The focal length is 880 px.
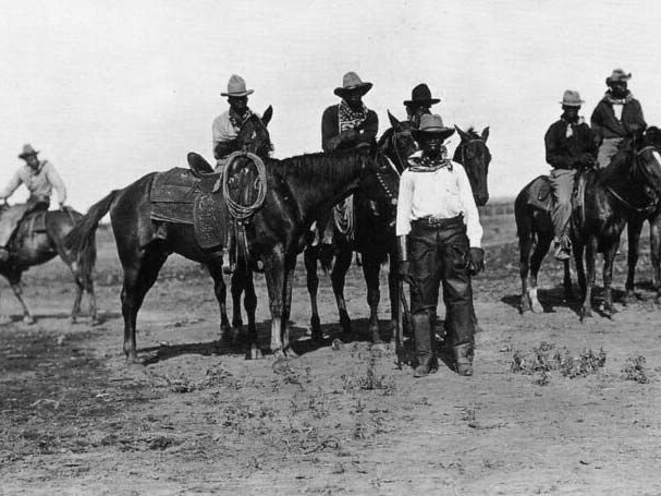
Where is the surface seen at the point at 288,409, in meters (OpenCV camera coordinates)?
(-0.38, 1.43, 7.78)

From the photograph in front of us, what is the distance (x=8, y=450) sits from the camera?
267 inches

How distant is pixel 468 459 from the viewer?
590cm

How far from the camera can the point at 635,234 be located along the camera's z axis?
14.4 m

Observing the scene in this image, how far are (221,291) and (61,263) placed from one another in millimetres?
17420

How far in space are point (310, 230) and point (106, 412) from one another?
3.54 m

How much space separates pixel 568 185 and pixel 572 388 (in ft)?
18.7

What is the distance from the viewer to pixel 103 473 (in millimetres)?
5942

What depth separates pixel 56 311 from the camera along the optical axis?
19.1 m

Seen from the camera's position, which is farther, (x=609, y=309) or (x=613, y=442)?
(x=609, y=309)

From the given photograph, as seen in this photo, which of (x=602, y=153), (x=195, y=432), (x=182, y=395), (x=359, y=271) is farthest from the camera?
(x=359, y=271)

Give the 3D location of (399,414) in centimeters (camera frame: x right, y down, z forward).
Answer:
(57, 138, 729)

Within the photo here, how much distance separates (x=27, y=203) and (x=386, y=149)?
10086 mm

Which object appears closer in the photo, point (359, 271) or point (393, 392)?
point (393, 392)

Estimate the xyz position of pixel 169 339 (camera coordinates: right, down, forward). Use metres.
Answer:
(-2.46, 1.40, 13.45)

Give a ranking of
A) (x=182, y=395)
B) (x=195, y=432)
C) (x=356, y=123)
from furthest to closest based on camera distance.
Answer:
(x=356, y=123) > (x=182, y=395) > (x=195, y=432)

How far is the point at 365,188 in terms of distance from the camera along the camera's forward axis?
32.4ft

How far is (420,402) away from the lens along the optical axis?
7695 mm

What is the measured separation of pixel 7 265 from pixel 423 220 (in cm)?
1197

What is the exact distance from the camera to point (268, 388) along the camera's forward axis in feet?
29.0

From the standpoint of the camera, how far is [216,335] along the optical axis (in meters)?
13.6

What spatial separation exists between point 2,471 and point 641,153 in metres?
9.67
